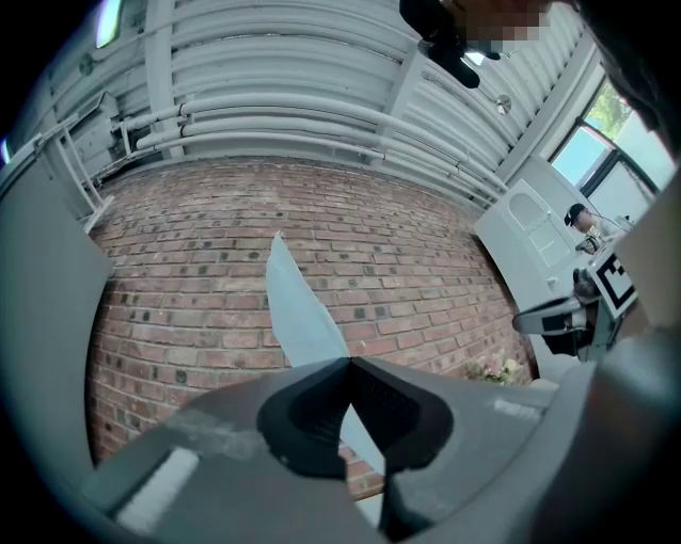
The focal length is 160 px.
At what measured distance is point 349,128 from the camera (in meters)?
0.91

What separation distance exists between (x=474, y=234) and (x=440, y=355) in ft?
3.89

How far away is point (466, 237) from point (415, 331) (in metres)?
0.99

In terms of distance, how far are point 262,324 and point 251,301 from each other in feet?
0.28

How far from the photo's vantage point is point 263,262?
1.775 feet

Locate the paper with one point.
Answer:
(303, 314)

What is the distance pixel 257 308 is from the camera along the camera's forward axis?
0.46 meters

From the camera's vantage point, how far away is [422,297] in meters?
0.62

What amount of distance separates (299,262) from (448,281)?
0.71 m

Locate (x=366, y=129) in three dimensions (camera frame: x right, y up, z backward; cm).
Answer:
(19.9, 113.0, -102.7)

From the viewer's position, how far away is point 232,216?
62.3 cm

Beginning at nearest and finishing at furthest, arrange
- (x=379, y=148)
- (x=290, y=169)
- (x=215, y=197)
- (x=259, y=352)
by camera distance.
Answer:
(x=259, y=352)
(x=215, y=197)
(x=290, y=169)
(x=379, y=148)

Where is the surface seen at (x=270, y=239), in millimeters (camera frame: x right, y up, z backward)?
(-275, 129, -602)

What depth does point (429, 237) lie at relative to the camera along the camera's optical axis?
0.88 metres

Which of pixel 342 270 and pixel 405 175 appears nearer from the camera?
pixel 342 270

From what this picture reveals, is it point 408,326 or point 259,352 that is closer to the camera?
point 259,352

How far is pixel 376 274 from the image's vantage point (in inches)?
24.74

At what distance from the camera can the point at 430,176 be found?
4.132ft
